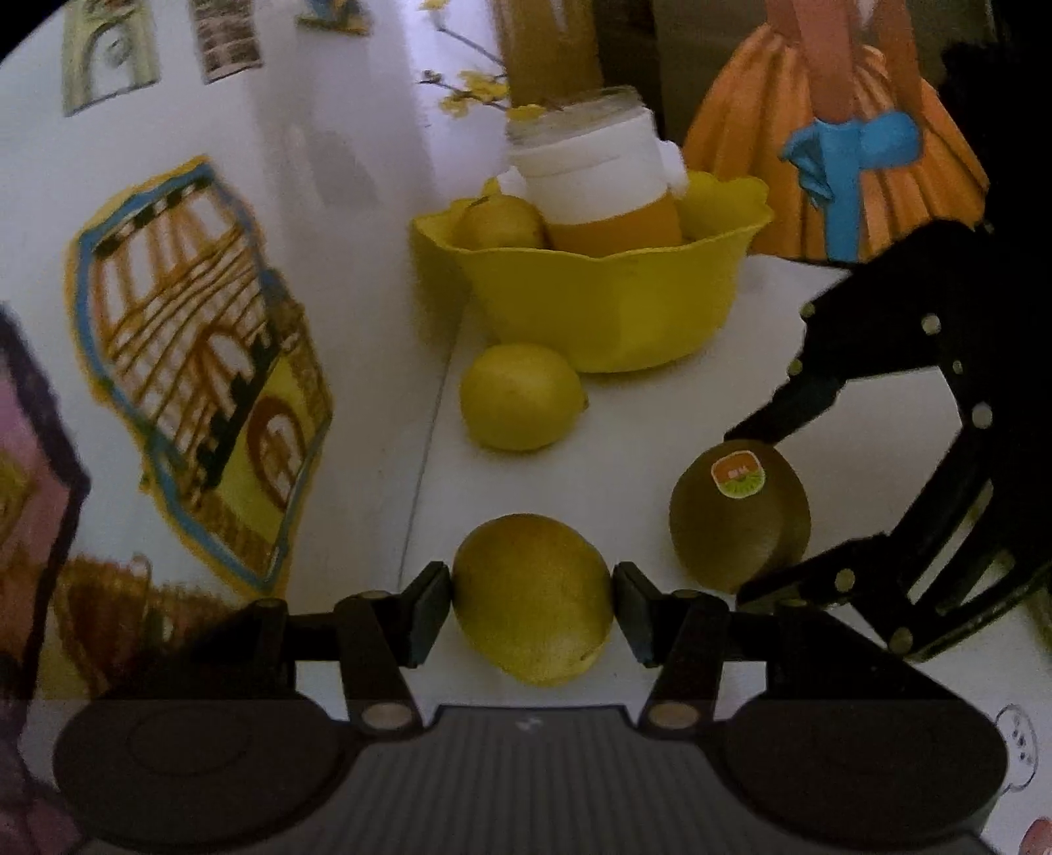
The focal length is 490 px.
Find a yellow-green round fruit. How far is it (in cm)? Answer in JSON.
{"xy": [531, 586], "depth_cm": 14.2}
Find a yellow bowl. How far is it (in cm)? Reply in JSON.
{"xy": [633, 310], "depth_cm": 23.3}
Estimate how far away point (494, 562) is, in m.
0.151
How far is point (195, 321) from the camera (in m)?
0.093
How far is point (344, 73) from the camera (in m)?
0.170
